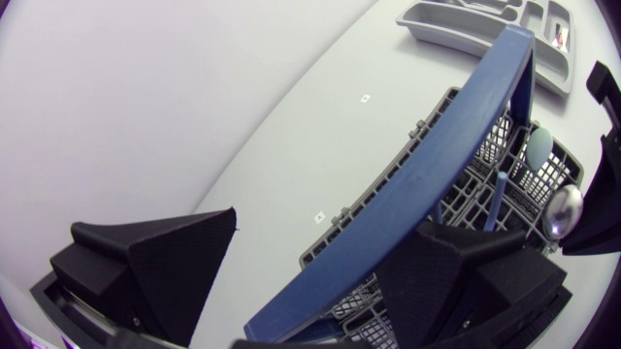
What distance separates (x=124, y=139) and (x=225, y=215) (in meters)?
0.605

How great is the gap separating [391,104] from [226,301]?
51.8cm

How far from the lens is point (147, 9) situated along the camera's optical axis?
339 mm

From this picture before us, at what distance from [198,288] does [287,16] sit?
2.024 ft

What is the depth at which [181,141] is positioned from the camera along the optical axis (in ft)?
1.838

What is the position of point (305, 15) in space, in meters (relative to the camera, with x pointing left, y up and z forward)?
(-0.010, 0.397, 0.522)

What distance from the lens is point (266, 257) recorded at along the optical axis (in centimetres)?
37.7

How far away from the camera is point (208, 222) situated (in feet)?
0.251

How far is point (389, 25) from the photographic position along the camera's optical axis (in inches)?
17.66

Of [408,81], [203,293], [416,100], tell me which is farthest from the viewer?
[408,81]

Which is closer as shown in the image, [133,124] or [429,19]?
[429,19]

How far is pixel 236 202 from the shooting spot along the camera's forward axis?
0.527 m

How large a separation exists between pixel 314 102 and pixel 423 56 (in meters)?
0.265

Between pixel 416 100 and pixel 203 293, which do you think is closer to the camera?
pixel 203 293

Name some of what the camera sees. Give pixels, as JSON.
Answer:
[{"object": "metal spoon", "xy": [562, 209]}]

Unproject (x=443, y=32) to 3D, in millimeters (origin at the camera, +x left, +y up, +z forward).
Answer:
(-239, 212, 267)

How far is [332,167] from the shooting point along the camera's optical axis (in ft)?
1.233

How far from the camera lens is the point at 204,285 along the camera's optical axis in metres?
0.068
